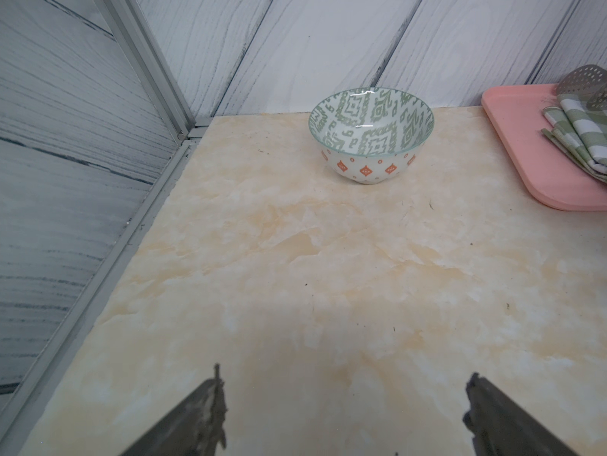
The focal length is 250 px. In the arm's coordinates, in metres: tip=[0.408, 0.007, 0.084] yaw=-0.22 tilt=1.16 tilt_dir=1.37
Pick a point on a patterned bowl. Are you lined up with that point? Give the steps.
Patterned bowl: at (370, 134)
Going straight down, the gripper lands at: (343, 419)
Offset right in the picture ~ 0.041 m
Offset up in the picture ~ 0.288 m
Picture right, in the arm's axes = (cos(yaw), sin(yaw)) = (cos(-0.22), sin(-0.22)) = (0.976, -0.218)
Picture up, in the arm's axes = (-sin(yaw), cos(yaw)) = (0.218, 0.976)
Move = offset right * picture right + offset up * picture up = 0.041 * (0.976, -0.218) + 0.288 * (0.218, 0.976) = (0.103, 0.272) m
New position = tip + move = (0.408, 0.007) + (0.103, 0.272) = (0.511, 0.279) m
Distance to move = sqrt(0.103**2 + 0.272**2) = 0.291 m
Lined up (within 0.02 m)? 0.291 >= 0.02, so no
